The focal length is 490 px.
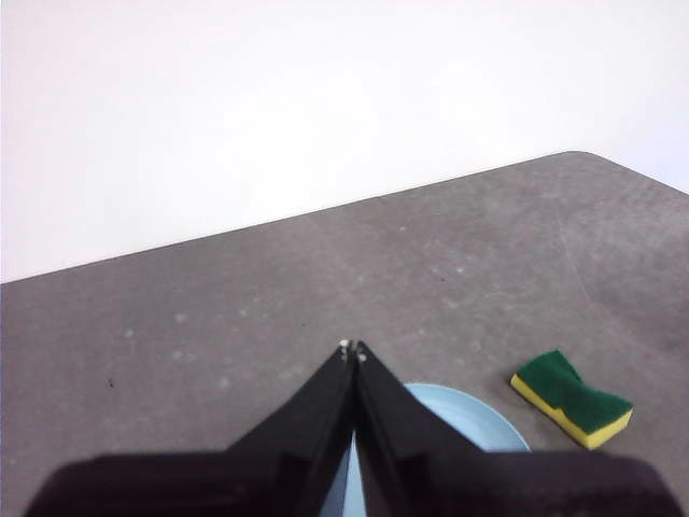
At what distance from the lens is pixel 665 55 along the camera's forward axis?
42.63 inches

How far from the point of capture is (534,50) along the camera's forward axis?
918 mm

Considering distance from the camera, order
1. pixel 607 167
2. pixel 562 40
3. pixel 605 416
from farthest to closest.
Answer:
pixel 607 167 > pixel 562 40 > pixel 605 416

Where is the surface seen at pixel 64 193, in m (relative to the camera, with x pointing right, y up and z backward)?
(-0.408, 0.093, -0.695)

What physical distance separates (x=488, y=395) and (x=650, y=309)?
299 mm

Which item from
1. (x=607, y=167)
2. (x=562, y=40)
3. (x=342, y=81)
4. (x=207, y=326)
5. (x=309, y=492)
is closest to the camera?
(x=309, y=492)

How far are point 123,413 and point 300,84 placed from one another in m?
0.523

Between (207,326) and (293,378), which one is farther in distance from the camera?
(207,326)

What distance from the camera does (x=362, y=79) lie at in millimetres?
802

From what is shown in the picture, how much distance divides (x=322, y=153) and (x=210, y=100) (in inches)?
8.16

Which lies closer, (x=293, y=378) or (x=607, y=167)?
(x=293, y=378)

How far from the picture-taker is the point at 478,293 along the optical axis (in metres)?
0.707

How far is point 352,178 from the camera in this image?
2.956 feet

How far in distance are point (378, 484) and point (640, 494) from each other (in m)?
0.048

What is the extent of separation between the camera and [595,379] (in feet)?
1.892

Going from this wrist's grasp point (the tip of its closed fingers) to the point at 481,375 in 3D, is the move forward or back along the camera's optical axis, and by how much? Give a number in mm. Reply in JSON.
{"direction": "forward", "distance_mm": 449}

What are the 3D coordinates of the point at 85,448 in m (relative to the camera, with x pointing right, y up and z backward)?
(-0.272, -0.193, -0.500)

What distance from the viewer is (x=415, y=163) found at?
0.946 meters

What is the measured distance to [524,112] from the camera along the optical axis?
3.271 feet

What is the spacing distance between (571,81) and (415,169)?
0.377m

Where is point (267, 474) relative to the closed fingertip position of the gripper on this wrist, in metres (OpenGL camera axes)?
(-0.009, 0.003, 0.079)

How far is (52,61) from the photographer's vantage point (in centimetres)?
60.6

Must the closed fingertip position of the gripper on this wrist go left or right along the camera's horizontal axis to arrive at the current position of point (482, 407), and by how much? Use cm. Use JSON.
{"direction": "right", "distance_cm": 13.7}

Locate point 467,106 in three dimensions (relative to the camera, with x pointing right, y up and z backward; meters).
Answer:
(0.217, 0.289, -0.924)

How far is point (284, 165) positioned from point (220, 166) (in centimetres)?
10.8

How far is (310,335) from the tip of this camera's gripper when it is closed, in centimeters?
51.1

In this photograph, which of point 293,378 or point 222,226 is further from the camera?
point 222,226
